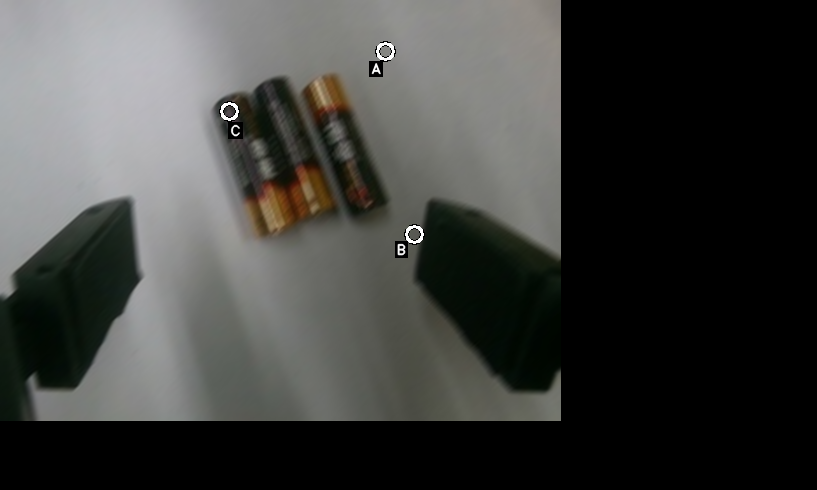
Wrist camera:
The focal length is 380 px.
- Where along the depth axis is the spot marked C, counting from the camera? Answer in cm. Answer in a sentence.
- Its depth is about 13.0 centimetres.
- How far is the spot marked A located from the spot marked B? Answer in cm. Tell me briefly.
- Around 7.2 centimetres, point to point.
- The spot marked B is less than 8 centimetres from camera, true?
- no
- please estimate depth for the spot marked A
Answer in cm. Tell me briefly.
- Roughly 15.2 centimetres from the viewpoint.
